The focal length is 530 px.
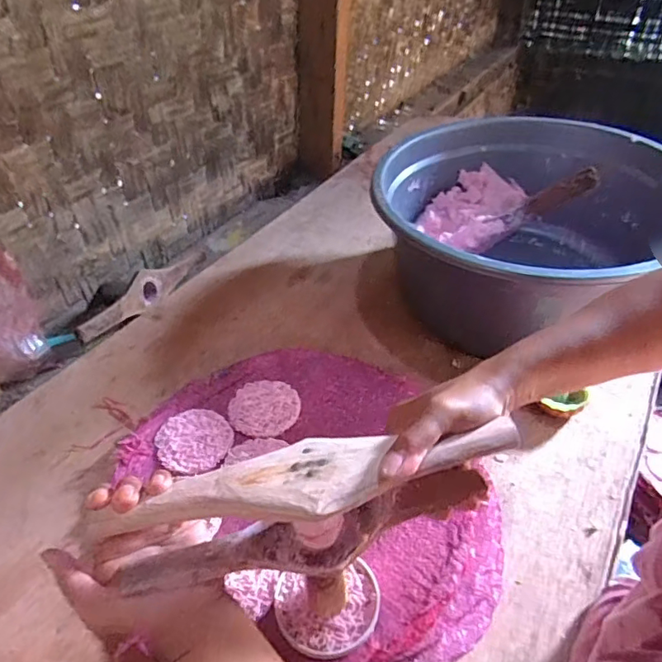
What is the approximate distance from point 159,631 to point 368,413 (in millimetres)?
320

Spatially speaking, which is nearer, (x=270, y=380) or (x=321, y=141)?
(x=270, y=380)

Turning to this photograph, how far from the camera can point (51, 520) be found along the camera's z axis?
522 mm

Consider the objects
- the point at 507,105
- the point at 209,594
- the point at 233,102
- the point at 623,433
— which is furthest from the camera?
the point at 507,105

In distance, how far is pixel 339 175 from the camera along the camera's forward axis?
1.09m

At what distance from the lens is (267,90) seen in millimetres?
1083

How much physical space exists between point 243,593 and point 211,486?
16.0cm

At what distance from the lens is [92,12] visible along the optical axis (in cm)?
72.2

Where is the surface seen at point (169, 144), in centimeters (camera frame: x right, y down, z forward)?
(-28.2, -32.6, 92.2)

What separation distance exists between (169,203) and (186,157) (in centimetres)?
9.0

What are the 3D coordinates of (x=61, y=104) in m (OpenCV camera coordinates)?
(-0.376, -0.316, 0.735)

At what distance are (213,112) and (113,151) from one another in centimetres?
23.1

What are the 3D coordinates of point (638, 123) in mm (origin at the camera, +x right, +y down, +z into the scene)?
(1253, -846, 2145)

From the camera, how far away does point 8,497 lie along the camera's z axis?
1.772 ft

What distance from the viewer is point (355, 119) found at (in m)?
1.41

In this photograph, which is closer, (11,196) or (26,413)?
(26,413)

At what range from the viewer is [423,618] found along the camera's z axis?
44.3cm

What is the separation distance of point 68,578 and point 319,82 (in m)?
1.08

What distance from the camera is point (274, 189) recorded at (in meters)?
1.20

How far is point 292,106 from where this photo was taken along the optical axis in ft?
3.82

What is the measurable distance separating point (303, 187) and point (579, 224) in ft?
2.09

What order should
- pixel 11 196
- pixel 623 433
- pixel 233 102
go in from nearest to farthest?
pixel 623 433, pixel 11 196, pixel 233 102

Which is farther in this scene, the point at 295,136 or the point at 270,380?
the point at 295,136
